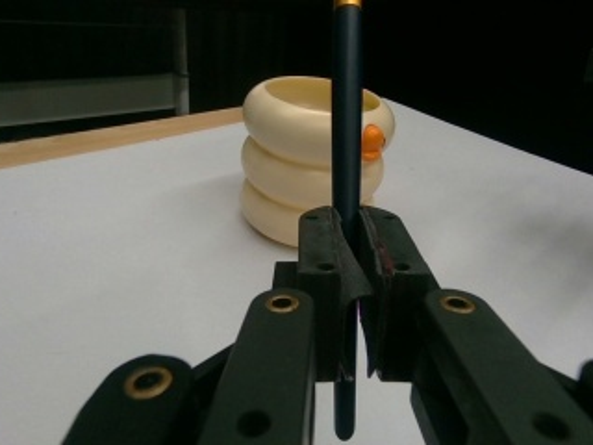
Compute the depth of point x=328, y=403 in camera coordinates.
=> 8 inches
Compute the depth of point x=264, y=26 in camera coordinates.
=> 90 inches
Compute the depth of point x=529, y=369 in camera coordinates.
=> 2 inches
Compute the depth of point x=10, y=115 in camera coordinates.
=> 56 inches
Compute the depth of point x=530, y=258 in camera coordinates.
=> 12 inches
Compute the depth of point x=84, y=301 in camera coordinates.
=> 9 inches
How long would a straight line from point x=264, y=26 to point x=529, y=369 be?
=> 99 inches
